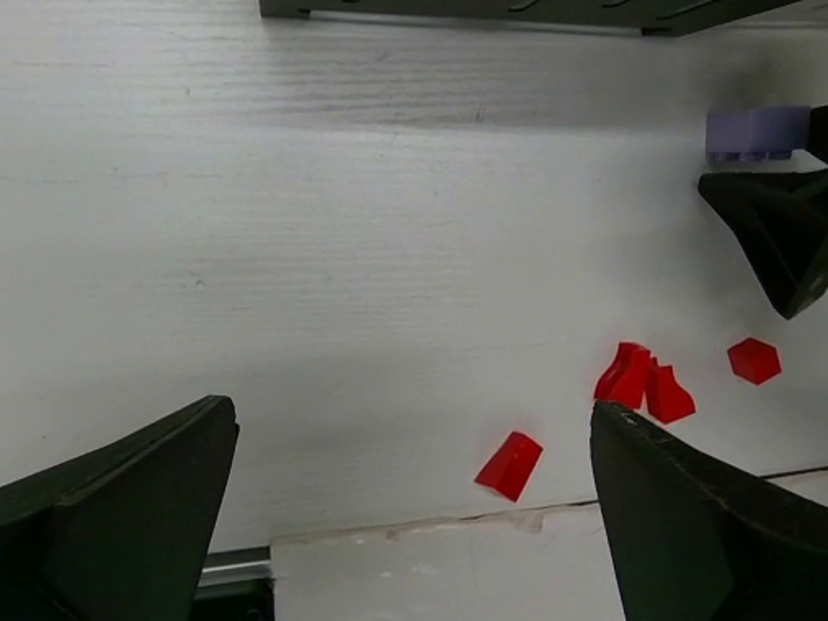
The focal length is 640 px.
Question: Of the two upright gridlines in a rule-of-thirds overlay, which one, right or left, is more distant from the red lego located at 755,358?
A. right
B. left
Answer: B

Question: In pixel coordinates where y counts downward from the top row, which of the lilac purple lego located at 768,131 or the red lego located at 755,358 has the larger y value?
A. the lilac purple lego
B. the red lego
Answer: B

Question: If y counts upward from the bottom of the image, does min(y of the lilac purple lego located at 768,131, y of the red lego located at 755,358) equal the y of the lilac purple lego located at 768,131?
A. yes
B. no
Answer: B

